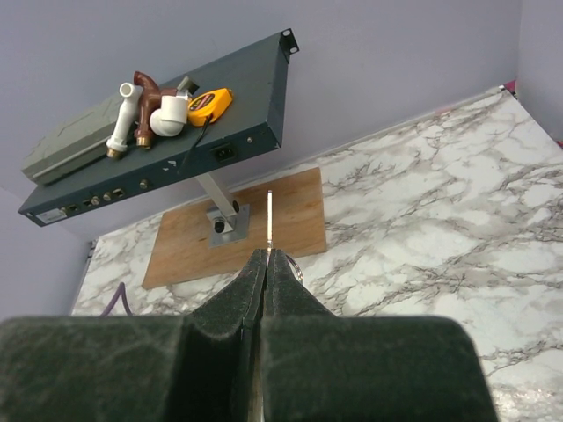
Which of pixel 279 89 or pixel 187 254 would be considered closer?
pixel 279 89

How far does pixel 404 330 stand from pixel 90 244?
1.174 m

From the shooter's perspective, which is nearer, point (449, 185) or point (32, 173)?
point (32, 173)

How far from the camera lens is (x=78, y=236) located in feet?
3.323

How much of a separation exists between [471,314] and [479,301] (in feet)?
0.077

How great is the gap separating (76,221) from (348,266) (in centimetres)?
78.8

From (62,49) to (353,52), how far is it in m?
0.548

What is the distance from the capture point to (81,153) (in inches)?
20.65

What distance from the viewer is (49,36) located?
24.26 inches

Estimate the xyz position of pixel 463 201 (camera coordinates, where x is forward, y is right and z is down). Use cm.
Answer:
(60.8, 31.7, -2.0)

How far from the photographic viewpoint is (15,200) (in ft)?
2.866

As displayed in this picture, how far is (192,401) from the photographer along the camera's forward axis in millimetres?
39

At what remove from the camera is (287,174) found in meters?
0.831

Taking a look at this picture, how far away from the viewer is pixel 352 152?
795mm

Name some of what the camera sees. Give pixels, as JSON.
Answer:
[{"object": "thin silver key", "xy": [269, 215]}, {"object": "small metal ring", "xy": [297, 267]}]

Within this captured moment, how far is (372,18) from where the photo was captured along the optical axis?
0.623m

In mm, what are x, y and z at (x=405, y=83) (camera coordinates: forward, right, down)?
(724, 256, -272)

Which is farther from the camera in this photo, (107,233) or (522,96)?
(107,233)
